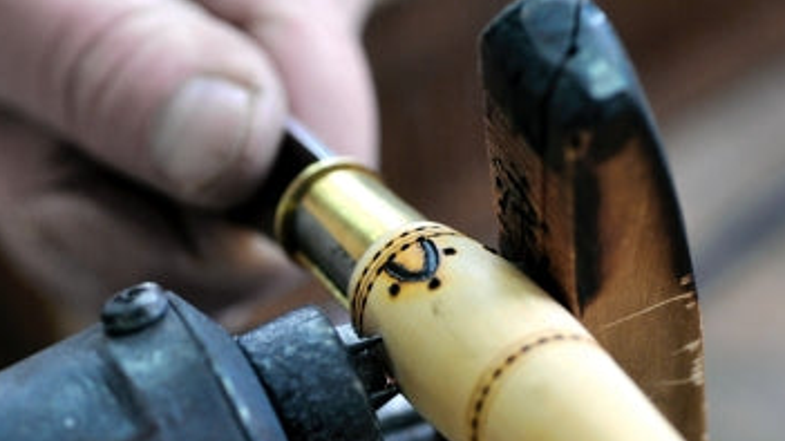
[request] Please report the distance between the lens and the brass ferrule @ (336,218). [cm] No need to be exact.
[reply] approx. 32 cm
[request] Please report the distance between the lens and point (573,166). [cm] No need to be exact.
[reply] approx. 26 cm
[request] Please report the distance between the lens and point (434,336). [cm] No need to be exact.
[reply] approx. 27 cm
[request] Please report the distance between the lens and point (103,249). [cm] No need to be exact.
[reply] approx. 42 cm
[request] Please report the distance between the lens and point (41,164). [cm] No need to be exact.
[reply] approx. 43 cm
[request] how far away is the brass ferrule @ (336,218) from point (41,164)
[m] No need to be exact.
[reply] approx. 0.13 m
